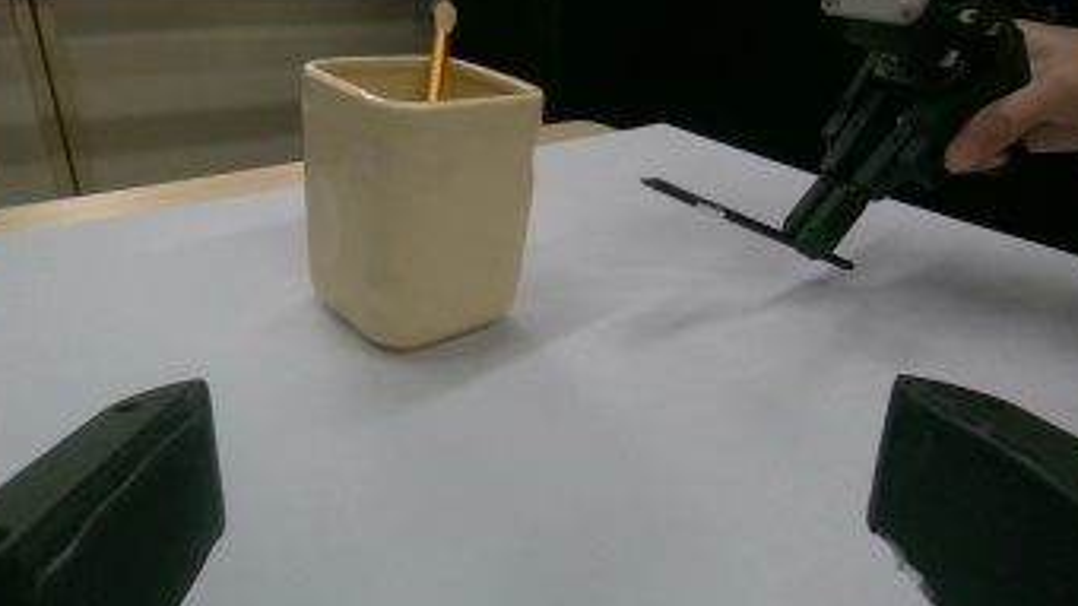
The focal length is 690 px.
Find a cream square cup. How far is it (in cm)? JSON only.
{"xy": [416, 166], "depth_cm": 25.6}
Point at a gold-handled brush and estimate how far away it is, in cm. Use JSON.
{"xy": [445, 14], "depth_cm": 32.0}
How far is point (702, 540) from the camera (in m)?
0.233
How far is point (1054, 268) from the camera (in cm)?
46.7
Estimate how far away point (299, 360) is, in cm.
29.9
